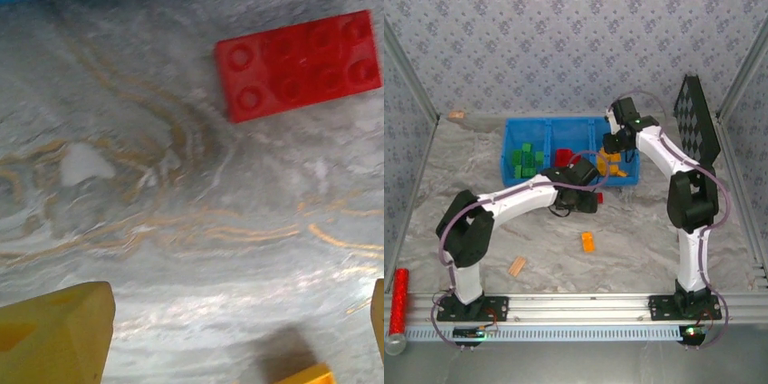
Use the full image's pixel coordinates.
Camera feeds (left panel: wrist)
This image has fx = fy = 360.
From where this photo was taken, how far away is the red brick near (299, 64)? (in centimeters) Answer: 13.9 centimeters
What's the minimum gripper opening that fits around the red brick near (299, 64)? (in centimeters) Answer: 3.1 centimeters
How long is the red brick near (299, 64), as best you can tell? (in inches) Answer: 2.5 inches
